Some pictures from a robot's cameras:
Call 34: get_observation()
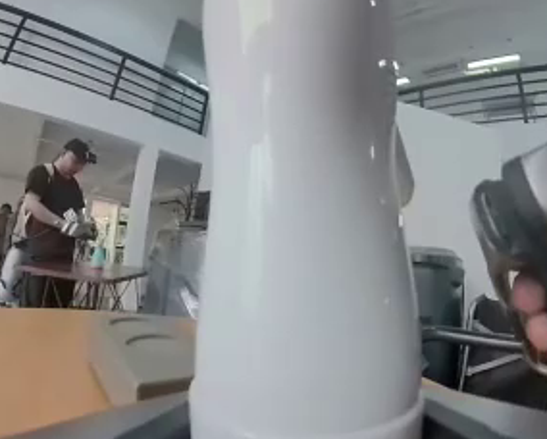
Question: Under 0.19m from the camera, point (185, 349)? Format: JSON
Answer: {"estimate": false}

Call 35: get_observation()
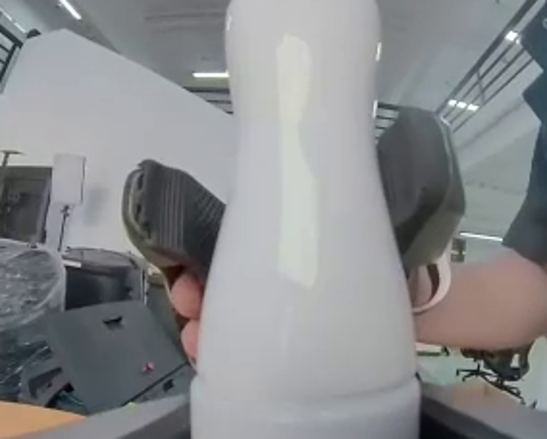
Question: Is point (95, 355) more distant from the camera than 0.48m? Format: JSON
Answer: {"estimate": true}

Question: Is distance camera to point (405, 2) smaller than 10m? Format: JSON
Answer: {"estimate": true}

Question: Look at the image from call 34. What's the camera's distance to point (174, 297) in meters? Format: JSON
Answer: {"estimate_m": 1.75}

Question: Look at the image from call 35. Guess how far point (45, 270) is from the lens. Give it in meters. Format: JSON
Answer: {"estimate_m": 1.45}

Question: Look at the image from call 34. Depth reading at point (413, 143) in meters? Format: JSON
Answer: {"estimate_m": 3.02}

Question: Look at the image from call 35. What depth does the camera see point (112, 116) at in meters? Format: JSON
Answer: {"estimate_m": 3.53}

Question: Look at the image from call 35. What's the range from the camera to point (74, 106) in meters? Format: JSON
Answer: {"estimate_m": 3.63}

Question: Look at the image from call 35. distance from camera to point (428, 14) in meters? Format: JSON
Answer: {"estimate_m": 5.31}

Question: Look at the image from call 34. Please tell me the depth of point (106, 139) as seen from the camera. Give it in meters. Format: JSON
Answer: {"estimate_m": 5.12}

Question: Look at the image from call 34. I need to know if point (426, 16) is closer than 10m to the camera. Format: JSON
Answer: {"estimate": true}

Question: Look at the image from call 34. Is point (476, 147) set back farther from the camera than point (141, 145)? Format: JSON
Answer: {"estimate": false}

